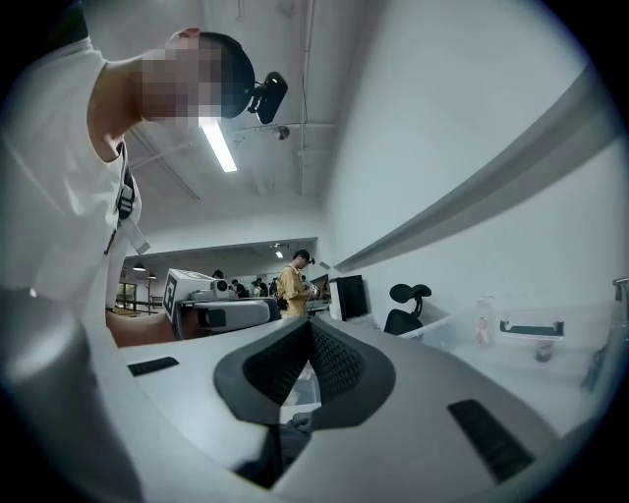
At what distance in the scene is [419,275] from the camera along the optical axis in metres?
0.891

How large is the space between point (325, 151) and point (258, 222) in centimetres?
183.9

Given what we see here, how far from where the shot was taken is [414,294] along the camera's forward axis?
661 mm

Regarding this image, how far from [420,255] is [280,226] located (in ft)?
8.241

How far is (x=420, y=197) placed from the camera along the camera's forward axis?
2.177ft

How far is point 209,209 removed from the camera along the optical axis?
291.6 centimetres

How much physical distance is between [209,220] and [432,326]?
3.707 m

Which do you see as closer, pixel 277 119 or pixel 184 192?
pixel 277 119

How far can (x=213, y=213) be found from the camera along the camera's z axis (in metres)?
2.907

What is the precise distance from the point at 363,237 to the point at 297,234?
1.706 m

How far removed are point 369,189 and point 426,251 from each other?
684mm

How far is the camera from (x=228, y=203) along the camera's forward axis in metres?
2.974

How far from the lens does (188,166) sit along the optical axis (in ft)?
6.407

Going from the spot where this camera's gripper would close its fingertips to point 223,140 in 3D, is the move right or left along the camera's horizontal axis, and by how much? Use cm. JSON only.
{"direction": "left", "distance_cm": 97.4}

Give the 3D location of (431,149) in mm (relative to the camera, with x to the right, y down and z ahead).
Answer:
(573, -466, 511)

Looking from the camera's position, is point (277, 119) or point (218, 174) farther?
point (218, 174)

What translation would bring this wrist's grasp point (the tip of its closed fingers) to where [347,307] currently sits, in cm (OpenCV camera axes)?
(42.0, 62.8, 148.7)

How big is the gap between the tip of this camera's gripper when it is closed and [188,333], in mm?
149

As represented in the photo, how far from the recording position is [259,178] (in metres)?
2.544

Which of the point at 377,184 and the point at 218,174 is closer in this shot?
the point at 377,184

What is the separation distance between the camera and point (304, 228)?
2952 mm

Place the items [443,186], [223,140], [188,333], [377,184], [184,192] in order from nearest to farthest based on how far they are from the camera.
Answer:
[188,333] → [443,186] → [377,184] → [223,140] → [184,192]

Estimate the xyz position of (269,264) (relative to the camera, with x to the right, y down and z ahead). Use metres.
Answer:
(-1.283, 0.522, 4.517)

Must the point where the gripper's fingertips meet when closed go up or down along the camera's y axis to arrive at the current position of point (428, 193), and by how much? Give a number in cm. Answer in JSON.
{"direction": "up", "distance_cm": 32.8}

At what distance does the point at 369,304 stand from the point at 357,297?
0.711 feet

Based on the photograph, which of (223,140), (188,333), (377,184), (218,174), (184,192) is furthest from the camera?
(184,192)

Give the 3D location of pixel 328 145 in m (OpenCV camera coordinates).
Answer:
(0.255, -1.471, 1.886)
